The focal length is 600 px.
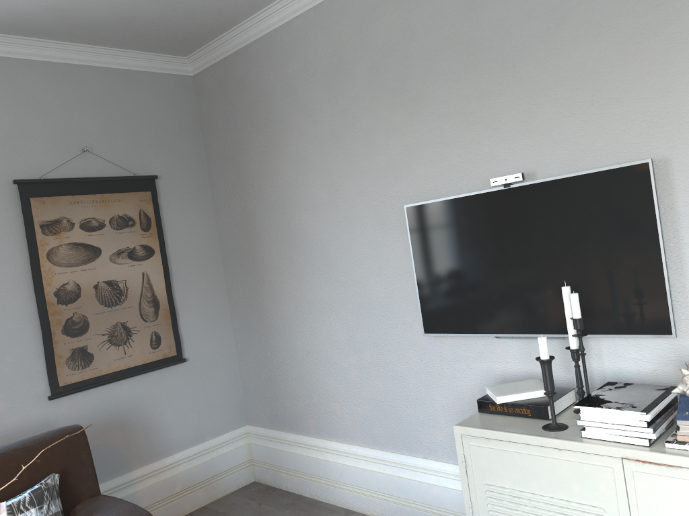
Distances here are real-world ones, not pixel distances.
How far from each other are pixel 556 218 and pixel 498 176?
31 cm

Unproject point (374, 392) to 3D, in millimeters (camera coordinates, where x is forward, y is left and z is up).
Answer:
(3065, -154, -709)

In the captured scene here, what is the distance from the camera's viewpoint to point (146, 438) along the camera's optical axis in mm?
3417

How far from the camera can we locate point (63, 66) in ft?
10.7

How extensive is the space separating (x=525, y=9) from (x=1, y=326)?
279 cm

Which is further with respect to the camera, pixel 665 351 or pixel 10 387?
pixel 10 387

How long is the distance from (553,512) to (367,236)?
153cm

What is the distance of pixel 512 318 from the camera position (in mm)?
2416

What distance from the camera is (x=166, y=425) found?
3.51 meters

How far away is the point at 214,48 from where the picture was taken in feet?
11.7

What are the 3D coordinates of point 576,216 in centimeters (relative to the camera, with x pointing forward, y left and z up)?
(218, -85, 14)

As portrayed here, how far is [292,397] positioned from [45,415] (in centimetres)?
132

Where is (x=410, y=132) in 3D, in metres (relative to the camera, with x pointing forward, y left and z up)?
(2.70, -0.30, 0.55)

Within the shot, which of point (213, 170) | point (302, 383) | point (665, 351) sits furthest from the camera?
point (213, 170)

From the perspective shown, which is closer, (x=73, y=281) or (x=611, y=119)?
(x=611, y=119)

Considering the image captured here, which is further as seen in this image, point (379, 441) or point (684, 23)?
point (379, 441)

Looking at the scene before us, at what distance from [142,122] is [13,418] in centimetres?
177

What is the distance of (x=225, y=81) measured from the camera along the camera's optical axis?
3.62m

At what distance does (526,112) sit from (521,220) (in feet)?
1.36

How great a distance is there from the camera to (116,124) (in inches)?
136

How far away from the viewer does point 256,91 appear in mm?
3431

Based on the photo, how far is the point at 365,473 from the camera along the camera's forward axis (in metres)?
3.13

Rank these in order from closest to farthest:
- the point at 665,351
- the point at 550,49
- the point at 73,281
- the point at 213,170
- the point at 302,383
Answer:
the point at 665,351
the point at 550,49
the point at 73,281
the point at 302,383
the point at 213,170
